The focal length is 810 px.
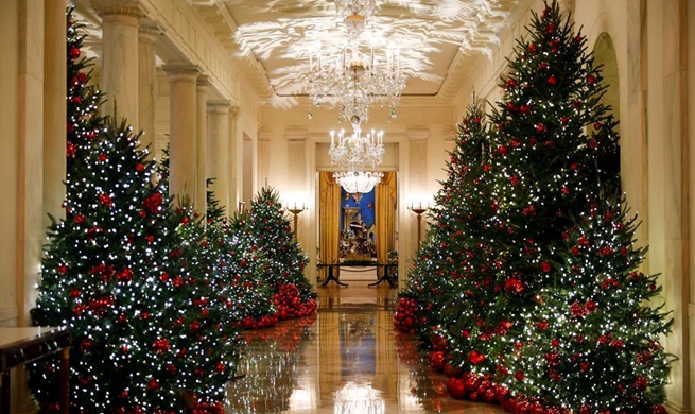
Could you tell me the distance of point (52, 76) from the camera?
6555 millimetres

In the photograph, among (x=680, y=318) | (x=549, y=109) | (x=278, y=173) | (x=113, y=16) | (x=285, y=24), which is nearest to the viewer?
(x=680, y=318)

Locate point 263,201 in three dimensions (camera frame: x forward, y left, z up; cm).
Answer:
(1636, 168, 12)

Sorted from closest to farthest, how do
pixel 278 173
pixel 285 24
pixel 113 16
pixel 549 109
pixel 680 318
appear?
pixel 680 318, pixel 549 109, pixel 113 16, pixel 285 24, pixel 278 173

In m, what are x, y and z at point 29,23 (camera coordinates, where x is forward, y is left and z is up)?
(5.96, 2.33, 1.34)

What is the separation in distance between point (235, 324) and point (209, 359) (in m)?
0.99

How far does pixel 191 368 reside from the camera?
21.4 ft

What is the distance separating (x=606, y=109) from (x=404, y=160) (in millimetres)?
13350

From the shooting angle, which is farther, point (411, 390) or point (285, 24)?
point (285, 24)

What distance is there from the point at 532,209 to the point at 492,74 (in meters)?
7.34

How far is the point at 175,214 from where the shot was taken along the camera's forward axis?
6754 mm

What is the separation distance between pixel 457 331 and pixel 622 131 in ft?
8.82

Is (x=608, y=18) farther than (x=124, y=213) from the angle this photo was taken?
Yes

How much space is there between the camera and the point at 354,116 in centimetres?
1282

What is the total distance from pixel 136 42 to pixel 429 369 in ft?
16.5

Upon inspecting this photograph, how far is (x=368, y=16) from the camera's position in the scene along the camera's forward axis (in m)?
10.6

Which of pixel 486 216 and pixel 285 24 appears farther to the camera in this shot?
pixel 285 24

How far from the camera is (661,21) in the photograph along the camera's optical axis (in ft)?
20.4

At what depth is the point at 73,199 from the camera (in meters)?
6.54

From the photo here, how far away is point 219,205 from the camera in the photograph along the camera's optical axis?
15469mm

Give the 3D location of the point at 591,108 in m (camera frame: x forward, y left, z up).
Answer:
(7.73, -2.32, 0.93)

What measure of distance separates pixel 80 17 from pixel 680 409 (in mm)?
9744

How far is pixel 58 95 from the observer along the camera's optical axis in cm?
661
